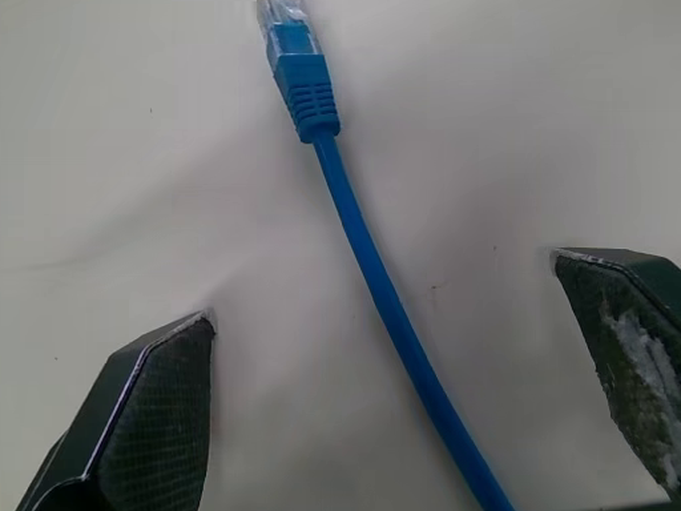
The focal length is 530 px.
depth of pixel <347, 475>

99 mm

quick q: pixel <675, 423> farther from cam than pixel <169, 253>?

no

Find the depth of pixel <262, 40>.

124 mm

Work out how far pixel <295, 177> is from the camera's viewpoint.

116 mm

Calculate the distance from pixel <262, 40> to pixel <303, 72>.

21 mm

